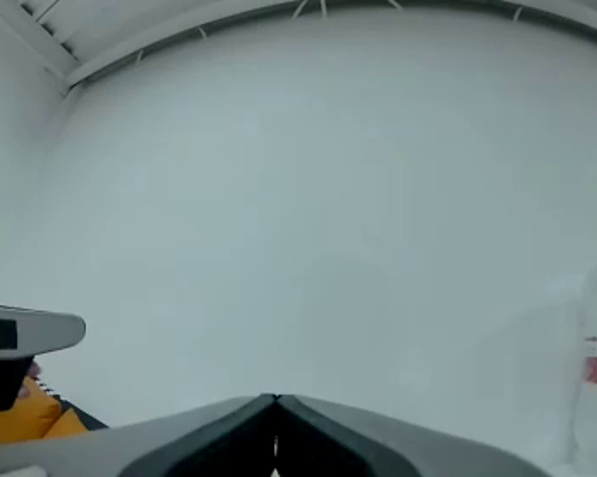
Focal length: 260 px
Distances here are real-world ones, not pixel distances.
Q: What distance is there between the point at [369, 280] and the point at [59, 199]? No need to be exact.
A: 1536 mm.
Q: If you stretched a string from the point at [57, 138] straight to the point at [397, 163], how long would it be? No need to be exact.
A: 2096 mm.
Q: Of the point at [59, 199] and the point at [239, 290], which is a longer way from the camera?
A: The point at [59, 199].
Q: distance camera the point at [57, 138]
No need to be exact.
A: 1352 mm.
